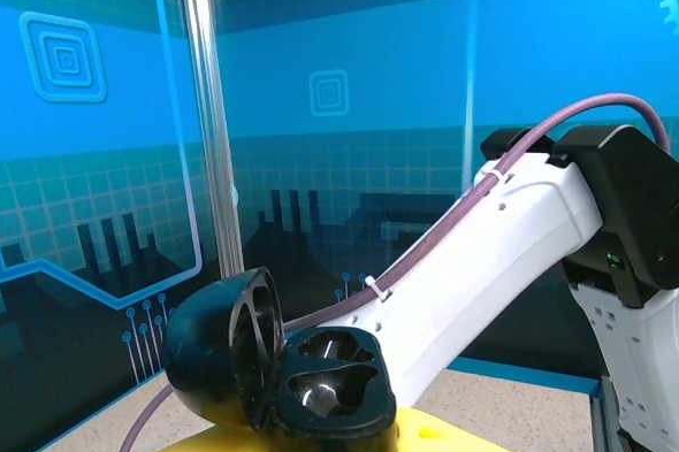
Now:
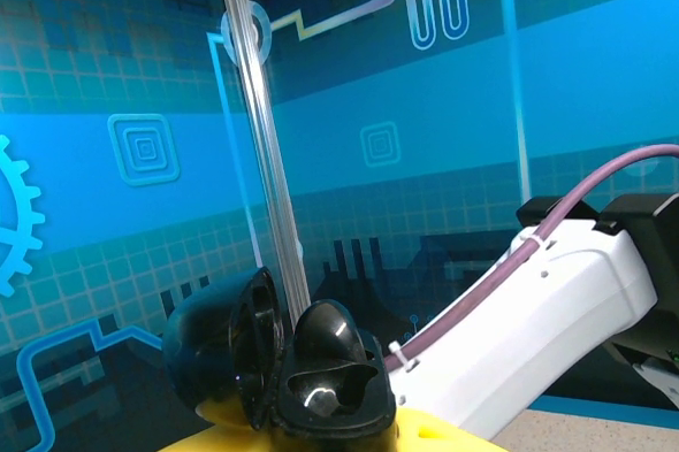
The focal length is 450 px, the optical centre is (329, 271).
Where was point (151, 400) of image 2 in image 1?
[60, 341]
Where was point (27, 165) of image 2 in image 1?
out of view
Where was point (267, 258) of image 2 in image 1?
[199, 201]
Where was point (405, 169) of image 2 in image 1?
[352, 122]
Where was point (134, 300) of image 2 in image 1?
[45, 231]
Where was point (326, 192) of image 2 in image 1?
[267, 138]
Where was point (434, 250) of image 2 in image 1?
[372, 208]
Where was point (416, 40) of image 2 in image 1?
out of view
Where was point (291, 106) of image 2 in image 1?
[238, 39]
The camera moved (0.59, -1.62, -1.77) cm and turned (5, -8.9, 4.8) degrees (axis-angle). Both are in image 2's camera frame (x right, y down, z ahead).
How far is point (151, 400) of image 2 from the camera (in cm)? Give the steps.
Match in image 1: (60, 341)
Lens distortion: small
Corrected for the turn = (60, 341) rotated by (-5, 8.9, -4.8) degrees = (151, 393)
Parallax in y = 393 - 400 = -7 px, too small to triangulate
Depth by eye ~ 73.9 cm
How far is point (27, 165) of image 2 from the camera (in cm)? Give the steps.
Match in image 1: out of view, so can't triangulate
Depth by eye ~ 60.1 cm
